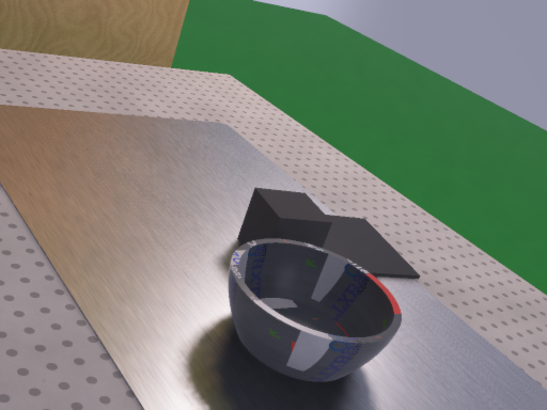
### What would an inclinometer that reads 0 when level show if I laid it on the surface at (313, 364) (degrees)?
roughly 67 degrees

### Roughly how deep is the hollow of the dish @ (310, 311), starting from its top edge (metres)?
roughly 0.032 m

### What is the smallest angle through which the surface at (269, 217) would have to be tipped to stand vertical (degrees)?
roughly 1 degree

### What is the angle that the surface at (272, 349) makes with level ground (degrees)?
roughly 66 degrees

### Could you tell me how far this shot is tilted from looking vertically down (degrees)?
roughly 67 degrees

